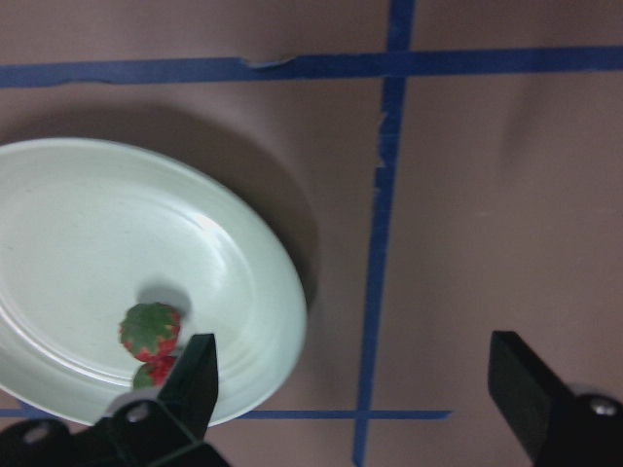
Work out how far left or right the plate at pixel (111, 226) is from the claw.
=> left 117mm
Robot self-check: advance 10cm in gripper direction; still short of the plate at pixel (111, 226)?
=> no
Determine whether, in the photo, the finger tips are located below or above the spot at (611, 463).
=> above
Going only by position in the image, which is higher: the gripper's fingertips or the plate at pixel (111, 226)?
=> the plate at pixel (111, 226)
